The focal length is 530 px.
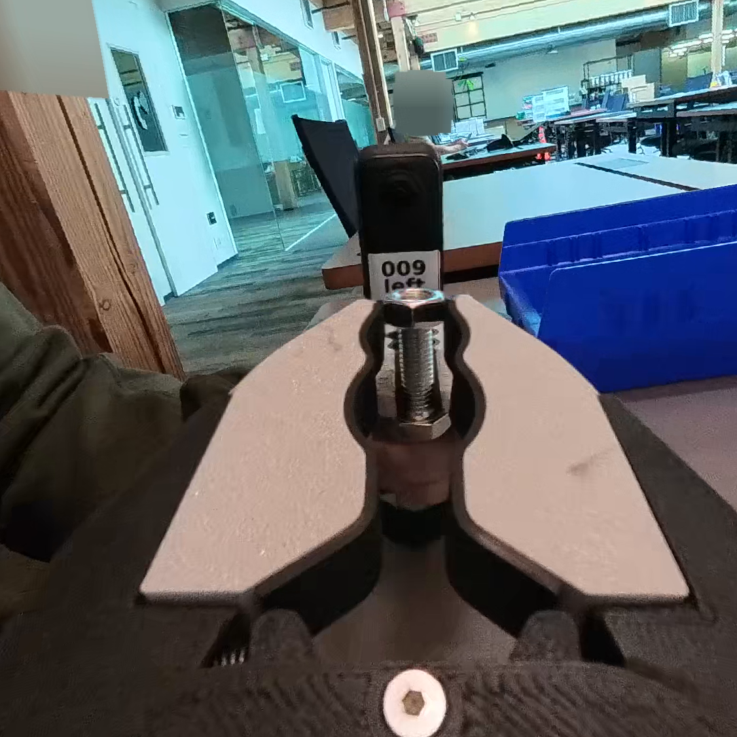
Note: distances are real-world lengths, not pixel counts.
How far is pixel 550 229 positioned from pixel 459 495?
19.88 inches

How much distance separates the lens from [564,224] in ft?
1.692

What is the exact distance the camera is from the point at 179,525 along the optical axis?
0.247ft

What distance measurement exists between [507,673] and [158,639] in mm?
38

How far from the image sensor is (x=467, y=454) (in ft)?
0.270

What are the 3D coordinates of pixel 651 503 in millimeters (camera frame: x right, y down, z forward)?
(41, 19, 73)

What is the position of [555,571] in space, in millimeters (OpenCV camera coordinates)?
(24, 25, 66)

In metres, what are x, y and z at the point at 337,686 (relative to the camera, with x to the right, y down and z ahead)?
(-0.003, 0.031, 0.054)

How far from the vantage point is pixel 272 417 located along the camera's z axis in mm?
92

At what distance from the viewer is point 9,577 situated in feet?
1.045

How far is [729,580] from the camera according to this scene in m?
0.063

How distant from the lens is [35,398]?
0.372 meters

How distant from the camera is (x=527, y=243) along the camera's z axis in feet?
1.708

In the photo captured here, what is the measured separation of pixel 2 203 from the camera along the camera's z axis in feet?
2.461
